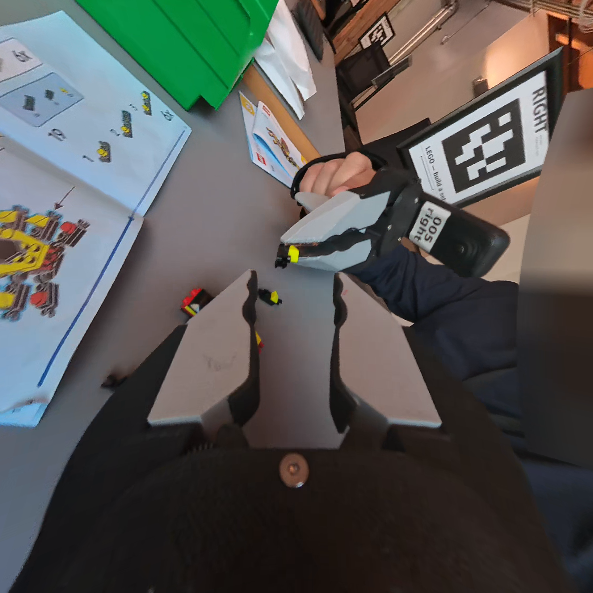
Tell me the distance from the viewpoint to the green bin seen at <179, 48>. -> 0.21m.
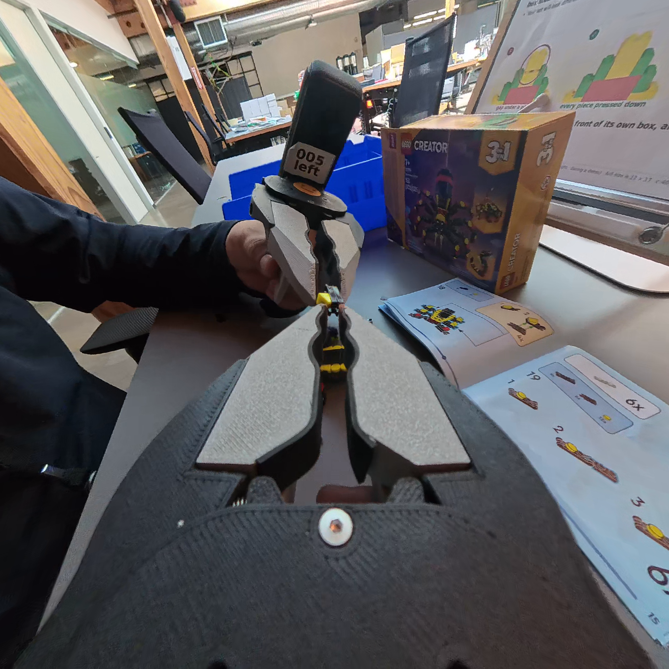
Tell me the distance from the viewpoint to the lego box seen at <467, 202>. -> 0.26m.
